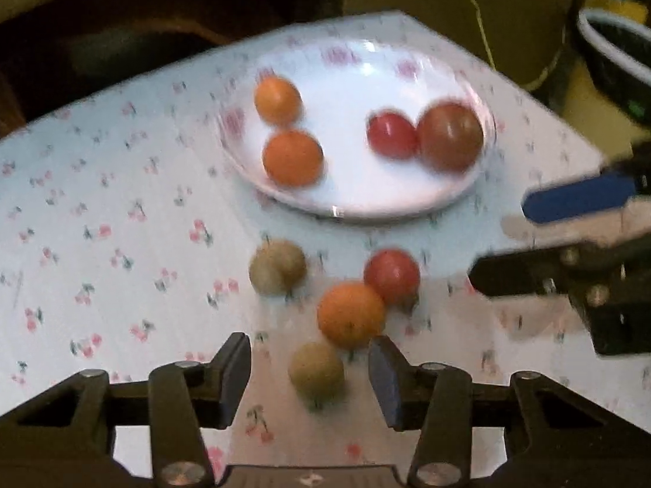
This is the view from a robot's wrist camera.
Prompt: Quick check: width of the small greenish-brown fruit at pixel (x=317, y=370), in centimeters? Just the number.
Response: 2.4

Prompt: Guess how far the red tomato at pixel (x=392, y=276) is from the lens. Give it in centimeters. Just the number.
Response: 20.5

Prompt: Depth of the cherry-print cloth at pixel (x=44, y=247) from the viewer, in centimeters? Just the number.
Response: 24.0

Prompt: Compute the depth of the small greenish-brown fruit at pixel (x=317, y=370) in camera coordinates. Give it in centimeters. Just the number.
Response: 18.0

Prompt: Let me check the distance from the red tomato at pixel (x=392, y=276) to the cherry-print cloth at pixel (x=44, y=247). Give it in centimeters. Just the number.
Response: 21.1

